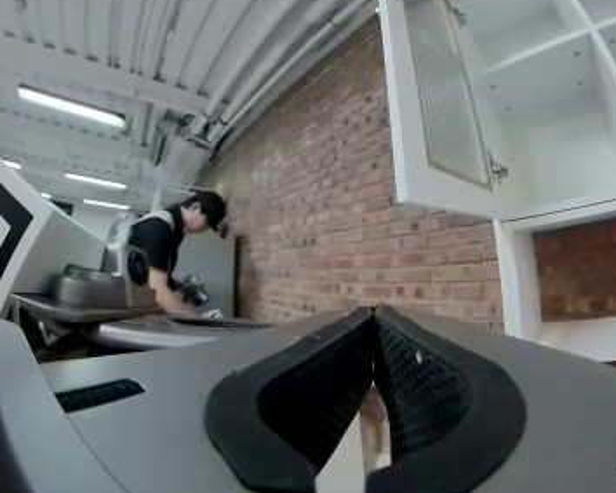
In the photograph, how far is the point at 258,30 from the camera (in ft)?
4.08

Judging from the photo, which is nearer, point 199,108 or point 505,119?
point 505,119

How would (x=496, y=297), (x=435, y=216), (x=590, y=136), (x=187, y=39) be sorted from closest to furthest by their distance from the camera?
1. (x=590, y=136)
2. (x=496, y=297)
3. (x=435, y=216)
4. (x=187, y=39)

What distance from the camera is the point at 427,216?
2.781 feet

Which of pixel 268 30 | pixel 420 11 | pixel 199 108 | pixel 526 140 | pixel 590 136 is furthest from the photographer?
pixel 199 108

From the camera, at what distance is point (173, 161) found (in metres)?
3.54

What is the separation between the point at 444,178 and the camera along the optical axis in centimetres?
27.6

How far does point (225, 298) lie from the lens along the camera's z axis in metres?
2.18

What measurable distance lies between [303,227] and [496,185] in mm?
1174

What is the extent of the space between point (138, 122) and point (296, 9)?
2.81m

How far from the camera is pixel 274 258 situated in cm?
178.7

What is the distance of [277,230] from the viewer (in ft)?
5.76

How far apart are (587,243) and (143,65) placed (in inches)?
127.25

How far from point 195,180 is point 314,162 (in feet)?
10.78

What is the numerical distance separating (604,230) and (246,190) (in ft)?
7.59

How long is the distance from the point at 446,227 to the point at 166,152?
11.980 ft

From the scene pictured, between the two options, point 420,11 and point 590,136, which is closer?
point 420,11

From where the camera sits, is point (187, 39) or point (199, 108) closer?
point (187, 39)

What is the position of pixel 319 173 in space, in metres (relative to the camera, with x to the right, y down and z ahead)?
(0.054, -0.393, 1.398)

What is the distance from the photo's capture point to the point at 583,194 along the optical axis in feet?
1.28

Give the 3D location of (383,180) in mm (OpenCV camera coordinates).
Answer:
(305, -265, 1015)

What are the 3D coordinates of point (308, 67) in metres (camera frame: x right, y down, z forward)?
(-0.047, -1.243, 1.586)

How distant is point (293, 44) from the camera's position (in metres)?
1.33
